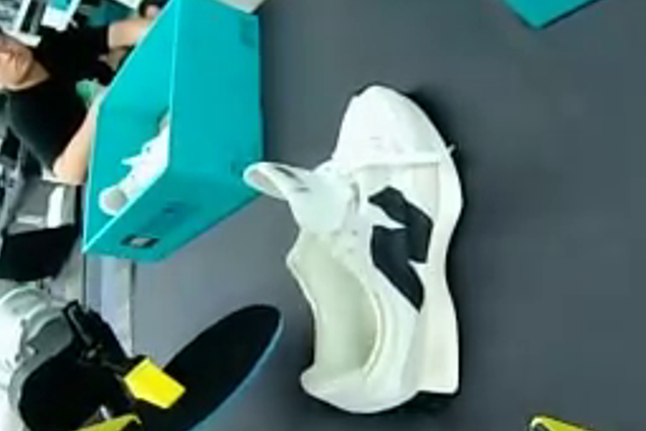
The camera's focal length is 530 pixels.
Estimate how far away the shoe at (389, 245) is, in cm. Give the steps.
Physical size ≈ 13.6 cm
Edge pixels: (292, 272), (451, 229)
Size in pixels = √((451 − 292)² + (272 − 229)²) = 165 px
Distance from the camera = focal length × physical size / size in pixels = 530 × 13.6 / 165 = 43.7 cm
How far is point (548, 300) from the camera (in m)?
0.371
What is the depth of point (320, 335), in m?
0.436
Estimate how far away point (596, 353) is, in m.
0.335
